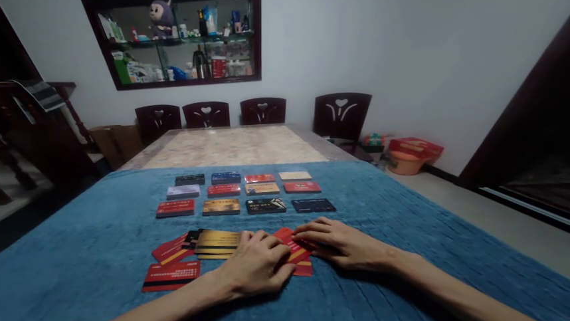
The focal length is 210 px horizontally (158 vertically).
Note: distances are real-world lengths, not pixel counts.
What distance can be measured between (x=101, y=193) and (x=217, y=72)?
173.8cm

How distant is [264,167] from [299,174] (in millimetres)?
127

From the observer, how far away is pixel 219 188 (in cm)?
55.0

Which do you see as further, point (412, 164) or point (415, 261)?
point (412, 164)

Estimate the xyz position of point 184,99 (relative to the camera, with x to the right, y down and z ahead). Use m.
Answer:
(-0.907, -0.753, 1.773)

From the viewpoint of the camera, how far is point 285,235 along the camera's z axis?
16.05 inches

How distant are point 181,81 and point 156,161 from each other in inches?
56.31

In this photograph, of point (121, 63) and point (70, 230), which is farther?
point (121, 63)

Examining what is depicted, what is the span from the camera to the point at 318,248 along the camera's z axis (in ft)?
1.263

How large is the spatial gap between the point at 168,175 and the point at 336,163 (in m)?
0.595

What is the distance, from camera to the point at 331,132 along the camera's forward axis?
6.800 feet

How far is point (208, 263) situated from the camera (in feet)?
1.042

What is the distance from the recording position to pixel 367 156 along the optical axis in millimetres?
1897

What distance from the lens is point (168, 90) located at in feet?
5.863

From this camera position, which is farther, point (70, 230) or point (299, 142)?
point (299, 142)

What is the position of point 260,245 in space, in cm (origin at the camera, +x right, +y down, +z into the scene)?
(-3.6, 16.8, 30.5)

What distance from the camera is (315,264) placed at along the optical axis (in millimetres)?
356

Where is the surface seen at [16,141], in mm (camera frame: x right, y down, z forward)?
(-1755, -185, 969)

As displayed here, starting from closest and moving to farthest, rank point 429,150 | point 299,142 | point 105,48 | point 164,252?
point 164,252 < point 299,142 < point 105,48 < point 429,150

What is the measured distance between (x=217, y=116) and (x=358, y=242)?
177.6 cm

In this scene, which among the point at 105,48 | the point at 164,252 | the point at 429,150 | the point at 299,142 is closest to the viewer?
the point at 164,252

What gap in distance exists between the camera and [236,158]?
82.7 cm

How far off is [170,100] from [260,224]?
76.65 inches
